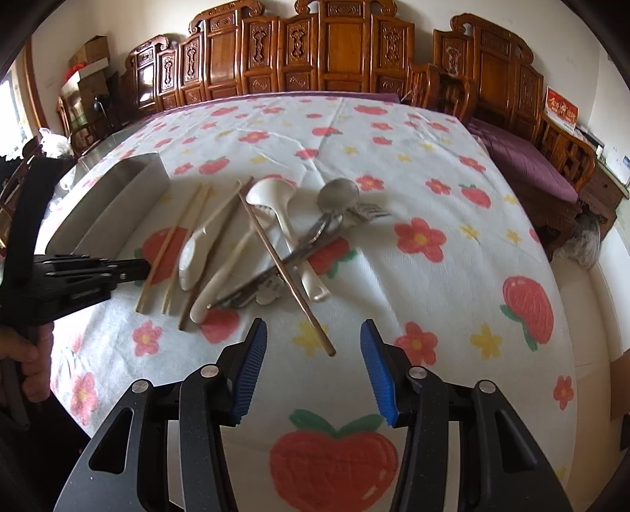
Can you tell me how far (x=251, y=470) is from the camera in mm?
109

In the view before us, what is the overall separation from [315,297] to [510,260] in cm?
21.5

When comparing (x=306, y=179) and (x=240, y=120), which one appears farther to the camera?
(x=240, y=120)

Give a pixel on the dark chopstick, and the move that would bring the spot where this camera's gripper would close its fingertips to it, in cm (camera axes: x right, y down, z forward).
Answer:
(284, 273), offset (-2.3, -3.0, 5.6)

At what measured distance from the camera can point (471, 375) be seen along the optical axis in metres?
0.138

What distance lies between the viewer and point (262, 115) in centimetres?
46.5

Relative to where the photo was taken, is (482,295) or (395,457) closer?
(395,457)

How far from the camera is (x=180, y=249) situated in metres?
0.222

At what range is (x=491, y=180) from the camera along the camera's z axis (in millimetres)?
295

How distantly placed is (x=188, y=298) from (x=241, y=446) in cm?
12.6

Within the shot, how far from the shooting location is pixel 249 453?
0.382 feet

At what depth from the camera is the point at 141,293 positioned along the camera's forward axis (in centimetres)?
18.7

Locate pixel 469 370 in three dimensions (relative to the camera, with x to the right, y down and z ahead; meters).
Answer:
(0.116, 0.078, 0.141)

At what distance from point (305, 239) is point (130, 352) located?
0.190 m

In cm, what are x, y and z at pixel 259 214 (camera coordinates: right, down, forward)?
(-5.6, -5.3, 24.2)

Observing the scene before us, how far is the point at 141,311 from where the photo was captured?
179 mm

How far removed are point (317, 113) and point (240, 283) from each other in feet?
1.426
